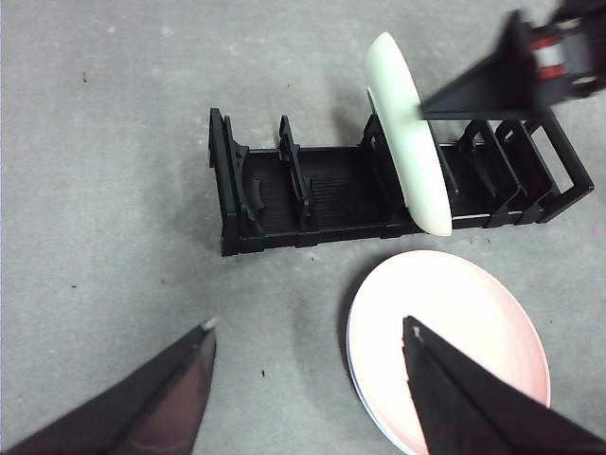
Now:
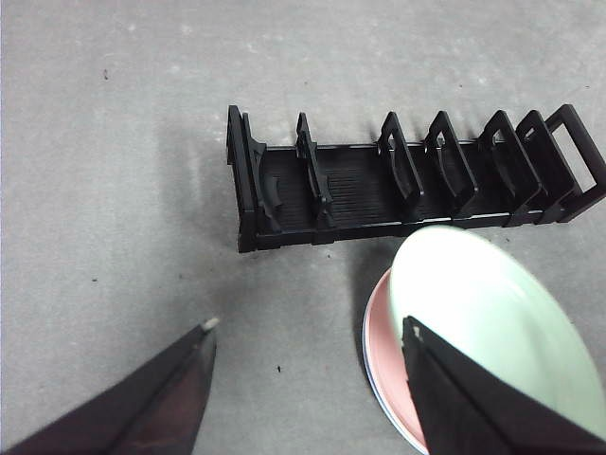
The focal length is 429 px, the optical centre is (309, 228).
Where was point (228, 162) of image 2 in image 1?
[210, 165]
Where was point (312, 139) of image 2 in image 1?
[295, 142]
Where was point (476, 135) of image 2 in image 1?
[457, 137]
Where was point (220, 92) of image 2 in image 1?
[201, 95]
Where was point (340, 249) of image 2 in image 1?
[324, 252]
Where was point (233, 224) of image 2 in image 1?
[216, 227]
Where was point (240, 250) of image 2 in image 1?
[224, 254]
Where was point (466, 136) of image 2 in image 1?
[447, 138]
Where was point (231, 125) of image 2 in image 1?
[213, 128]
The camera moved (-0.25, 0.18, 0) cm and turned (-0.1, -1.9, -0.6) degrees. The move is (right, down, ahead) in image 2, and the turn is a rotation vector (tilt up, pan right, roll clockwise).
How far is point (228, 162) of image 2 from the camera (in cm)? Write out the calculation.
In image 1: (210, 165)
Lens distortion: small
Corrected for the turn = (210, 165) rotated by (0.1, 1.9, 0.6) degrees = (226, 164)
Shift in x = 226 - 228 = -2 px, too small to triangulate
Depth by eye ~ 46.6 cm
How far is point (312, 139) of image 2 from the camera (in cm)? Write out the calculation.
In image 1: (295, 142)
Lens distortion: small
Corrected for the turn = (295, 142) rotated by (0.1, 1.9, 0.6) degrees = (310, 141)
Shift in x = 310 - 312 = -2 px, too small to triangulate
Depth by eye ~ 50.8 cm
